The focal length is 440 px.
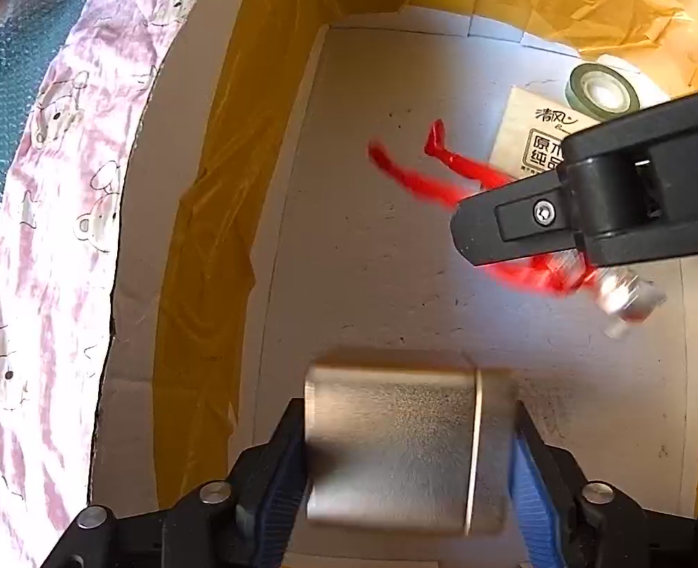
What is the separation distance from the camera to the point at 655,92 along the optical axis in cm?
20.4

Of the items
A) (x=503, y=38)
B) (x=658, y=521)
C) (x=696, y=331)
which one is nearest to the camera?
(x=658, y=521)

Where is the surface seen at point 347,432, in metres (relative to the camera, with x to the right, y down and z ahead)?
(-0.001, 0.031, 0.088)

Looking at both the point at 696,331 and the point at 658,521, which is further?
the point at 696,331

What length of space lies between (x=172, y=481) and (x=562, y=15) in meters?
0.292

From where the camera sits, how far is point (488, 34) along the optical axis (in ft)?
0.749

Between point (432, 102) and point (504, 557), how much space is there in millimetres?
235

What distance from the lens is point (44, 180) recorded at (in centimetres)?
24.0

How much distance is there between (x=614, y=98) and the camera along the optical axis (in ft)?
0.681

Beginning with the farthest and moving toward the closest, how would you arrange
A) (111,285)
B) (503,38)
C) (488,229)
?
1. (503,38)
2. (488,229)
3. (111,285)

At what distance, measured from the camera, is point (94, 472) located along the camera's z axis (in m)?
0.076

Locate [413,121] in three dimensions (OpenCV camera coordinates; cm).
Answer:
(3.3, -8.7, 21.9)

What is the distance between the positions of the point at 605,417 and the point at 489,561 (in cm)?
8.7

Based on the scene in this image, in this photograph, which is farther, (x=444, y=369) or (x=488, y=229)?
(x=488, y=229)

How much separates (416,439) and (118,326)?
0.230ft

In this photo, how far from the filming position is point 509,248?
0.104 m

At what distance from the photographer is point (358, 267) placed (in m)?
0.202

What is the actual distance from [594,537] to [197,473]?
12.2 cm

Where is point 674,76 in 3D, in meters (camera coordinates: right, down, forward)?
(0.189, -0.129, 0.183)

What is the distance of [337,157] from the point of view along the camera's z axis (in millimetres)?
218

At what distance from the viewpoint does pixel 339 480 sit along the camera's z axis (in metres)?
0.088

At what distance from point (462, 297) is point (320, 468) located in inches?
4.88

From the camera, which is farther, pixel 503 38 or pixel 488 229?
pixel 503 38
